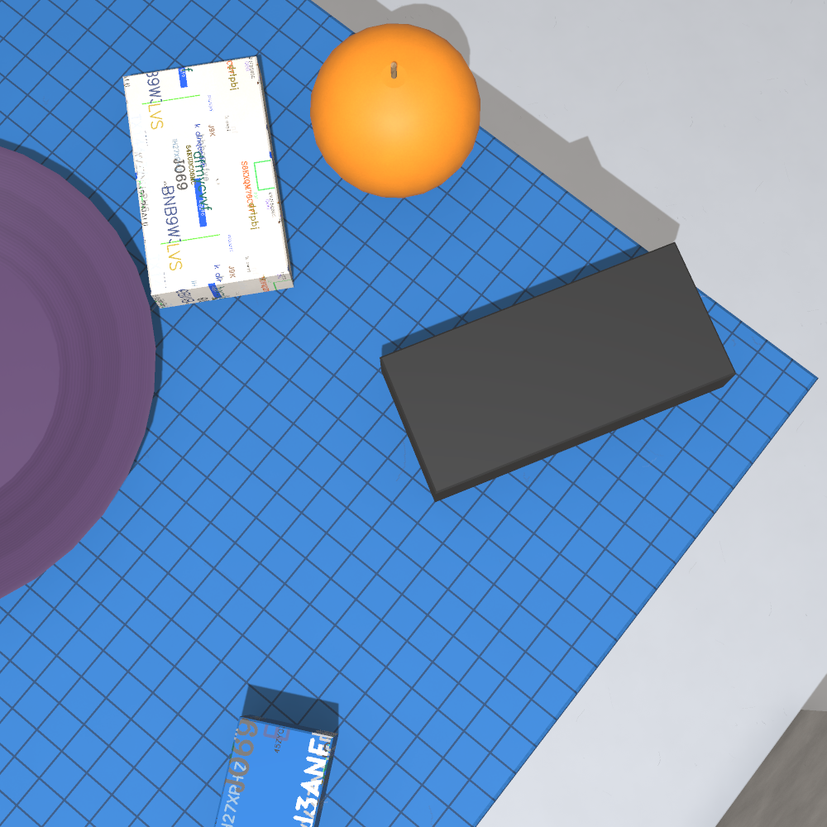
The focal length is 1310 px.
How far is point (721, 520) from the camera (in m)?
1.44
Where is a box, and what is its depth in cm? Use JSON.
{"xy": [207, 183], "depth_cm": 60.2}
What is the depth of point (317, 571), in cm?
58.9
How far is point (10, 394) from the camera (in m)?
0.60
